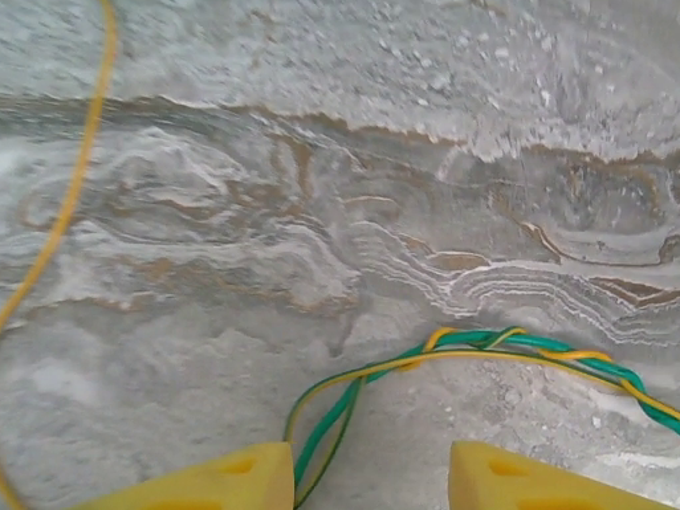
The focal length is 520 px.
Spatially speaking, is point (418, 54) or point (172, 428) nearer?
point (172, 428)

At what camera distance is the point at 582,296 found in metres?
0.143

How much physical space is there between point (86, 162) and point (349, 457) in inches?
4.16

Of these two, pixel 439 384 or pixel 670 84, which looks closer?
pixel 439 384

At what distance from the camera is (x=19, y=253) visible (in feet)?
0.452

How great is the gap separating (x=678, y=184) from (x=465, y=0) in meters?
0.087

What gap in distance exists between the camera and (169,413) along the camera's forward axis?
0.130 m

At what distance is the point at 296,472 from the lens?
12.8cm

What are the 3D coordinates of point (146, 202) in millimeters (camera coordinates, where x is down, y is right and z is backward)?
(-14, -52, -143)

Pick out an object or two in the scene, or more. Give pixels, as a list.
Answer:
- yellow cable twisted together [504,354]
- single yellow cable [60,229]

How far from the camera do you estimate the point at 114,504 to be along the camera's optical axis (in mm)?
68

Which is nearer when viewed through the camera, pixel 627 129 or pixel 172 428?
pixel 172 428

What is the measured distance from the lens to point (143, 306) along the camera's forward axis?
5.36 inches

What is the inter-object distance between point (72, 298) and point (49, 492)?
4.7 centimetres

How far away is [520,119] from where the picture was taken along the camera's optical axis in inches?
6.12

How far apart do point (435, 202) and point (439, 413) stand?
0.191ft

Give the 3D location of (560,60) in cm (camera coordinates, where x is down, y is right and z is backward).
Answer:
(-6.1, 6.9, -16.1)

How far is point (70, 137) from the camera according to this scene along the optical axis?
146 mm
